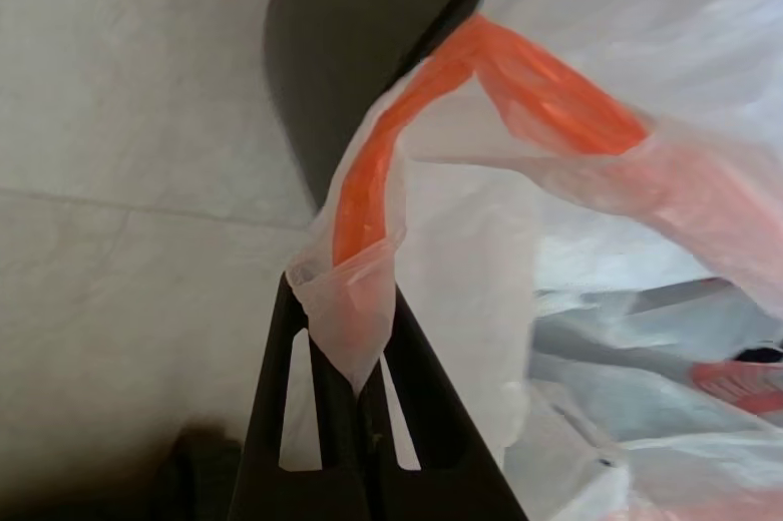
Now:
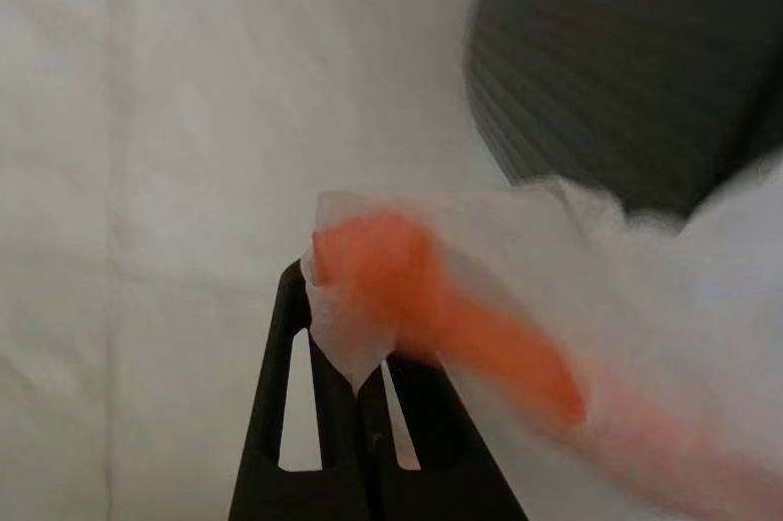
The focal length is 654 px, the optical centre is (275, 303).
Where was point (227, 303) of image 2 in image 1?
[60, 213]
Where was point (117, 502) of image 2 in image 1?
out of view
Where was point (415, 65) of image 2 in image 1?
[215, 5]
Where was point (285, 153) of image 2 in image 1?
[106, 78]
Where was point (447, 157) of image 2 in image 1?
[246, 85]
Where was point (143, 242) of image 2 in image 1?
out of view
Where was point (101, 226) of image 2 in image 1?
out of view
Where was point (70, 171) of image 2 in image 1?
out of view
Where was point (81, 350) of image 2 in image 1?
out of view
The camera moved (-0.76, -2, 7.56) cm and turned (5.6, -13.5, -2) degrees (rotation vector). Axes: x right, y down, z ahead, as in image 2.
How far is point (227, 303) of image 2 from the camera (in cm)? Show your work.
Same point in image 1: (60, 213)
Lens distortion: small
Without the rotation = (60, 213) rotated by (-5.6, 13.5, 2) degrees = (224, 276)
Disparity in y = 276 - 303 = -27 px
Pixels from centre = 276 - 303 = -27 px
Depth = (focal length * move down - pixels from centre * move ahead) / disparity = (654 * (-2) - (-27) * 7.56) / (-27) = (-1308 - (-204.12)) / (-27) = -1103.88 / (-27) = 40.9 cm
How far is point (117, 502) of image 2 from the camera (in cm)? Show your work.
Same point in image 1: out of view, so can't triangulate
Depth by eye ≈ 50.5 cm
